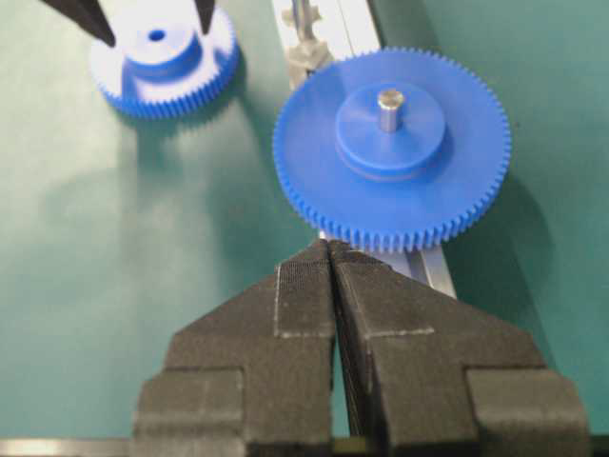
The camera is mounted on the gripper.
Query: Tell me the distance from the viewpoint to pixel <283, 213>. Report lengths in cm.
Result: 36.6 centimetres
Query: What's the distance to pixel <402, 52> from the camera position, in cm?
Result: 35.0 centimetres
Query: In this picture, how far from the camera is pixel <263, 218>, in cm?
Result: 36.5 centimetres
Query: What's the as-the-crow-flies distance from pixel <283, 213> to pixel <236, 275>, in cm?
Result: 4.7 centimetres
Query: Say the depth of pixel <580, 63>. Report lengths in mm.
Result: 399 millimetres
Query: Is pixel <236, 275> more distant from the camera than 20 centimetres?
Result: yes
